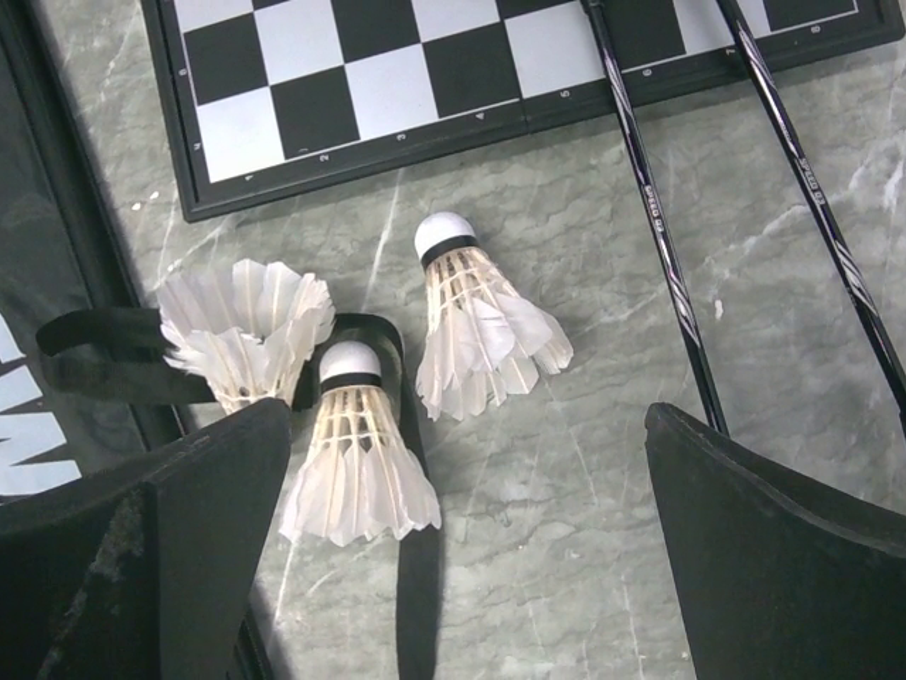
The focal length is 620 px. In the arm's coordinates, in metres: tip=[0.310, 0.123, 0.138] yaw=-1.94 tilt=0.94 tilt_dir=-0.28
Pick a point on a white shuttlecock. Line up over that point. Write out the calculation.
White shuttlecock: at (490, 333)
Spot straight below the gripper: (509, 397)
Error right in the picture: about -0.002 m
Error up in the picture: about 0.025 m
Picture right, in the arm's axes = (cos(yaw), sin(yaw)) = (cos(-1.94), sin(-1.94)) = (-0.361, -0.933)
Picture up, in the arm's axes = (-sin(yaw), cos(yaw)) = (0.933, -0.361)
Move = error right * picture right + error up * picture up = -0.002 * (-0.361, -0.933) + 0.025 * (0.933, -0.361) = (0.024, -0.007) m
New position = tip + move = (0.310, 0.123) + (0.024, -0.007) = (0.334, 0.116) m
Distance to move = sqrt(0.024^2 + (-0.007)^2) = 0.025 m
Already lined up (within 0.02 m)? 0.025 >= 0.02, so no
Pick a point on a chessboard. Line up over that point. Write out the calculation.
Chessboard: at (323, 92)
Spot straight below the gripper: (509, 397)
Error right in the picture: about -0.080 m
Error up in the picture: about 0.134 m
Picture right, in the arm's axes = (cos(yaw), sin(yaw)) = (cos(-1.94), sin(-1.94)) = (-0.361, -0.933)
Picture up, in the arm's axes = (-sin(yaw), cos(yaw)) = (0.933, -0.361)
Move = error right * picture right + error up * picture up = -0.080 * (-0.361, -0.933) + 0.134 * (0.933, -0.361) = (0.154, 0.026) m
New position = tip + move = (0.310, 0.123) + (0.154, 0.026) = (0.464, 0.149) m
Distance to move = sqrt(0.154^2 + 0.026^2) = 0.156 m
Already lined up (within 0.02 m)? 0.156 >= 0.02, so no
